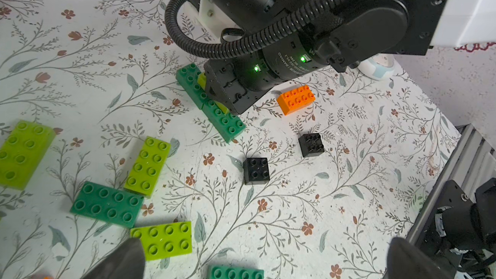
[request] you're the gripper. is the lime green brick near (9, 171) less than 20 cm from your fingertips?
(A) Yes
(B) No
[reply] B
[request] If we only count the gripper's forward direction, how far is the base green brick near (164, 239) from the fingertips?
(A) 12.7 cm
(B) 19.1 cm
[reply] A
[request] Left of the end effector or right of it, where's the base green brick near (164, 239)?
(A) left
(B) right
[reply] A
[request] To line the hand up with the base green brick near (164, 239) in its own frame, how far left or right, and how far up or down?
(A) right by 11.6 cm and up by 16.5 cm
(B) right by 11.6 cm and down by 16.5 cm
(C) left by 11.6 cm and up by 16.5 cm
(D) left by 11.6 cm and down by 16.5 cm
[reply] D
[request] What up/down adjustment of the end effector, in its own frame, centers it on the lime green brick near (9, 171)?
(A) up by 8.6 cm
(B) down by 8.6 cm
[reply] B
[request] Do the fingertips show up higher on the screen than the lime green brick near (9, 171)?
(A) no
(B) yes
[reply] A
